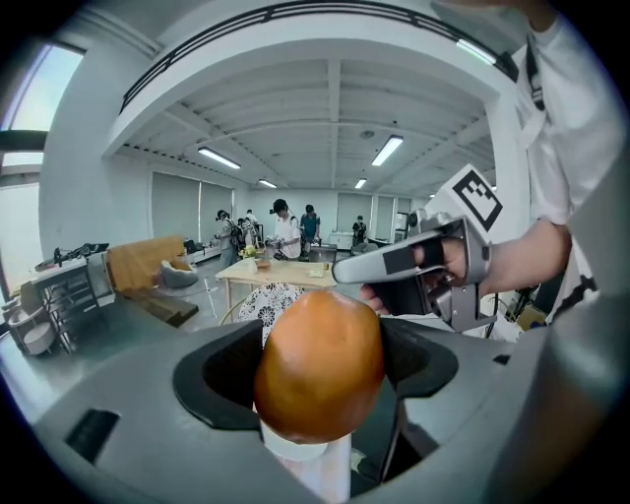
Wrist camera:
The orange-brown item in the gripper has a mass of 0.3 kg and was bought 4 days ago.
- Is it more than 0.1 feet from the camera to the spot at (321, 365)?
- yes
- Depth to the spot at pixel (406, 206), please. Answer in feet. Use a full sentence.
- The distance between the camera and the spot at pixel (406, 206) comes out to 18 feet.
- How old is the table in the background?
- Can't tell from the photo
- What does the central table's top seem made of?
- Wood
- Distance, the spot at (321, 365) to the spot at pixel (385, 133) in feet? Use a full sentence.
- A string stretched from the spot at (321, 365) to the spot at pixel (385, 133) would measure 10 feet.
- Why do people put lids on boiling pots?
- A lid traps heat, so the water boils faster and uses less energy.
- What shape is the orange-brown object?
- Rounded, slightly oval
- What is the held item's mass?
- 0.3 kg
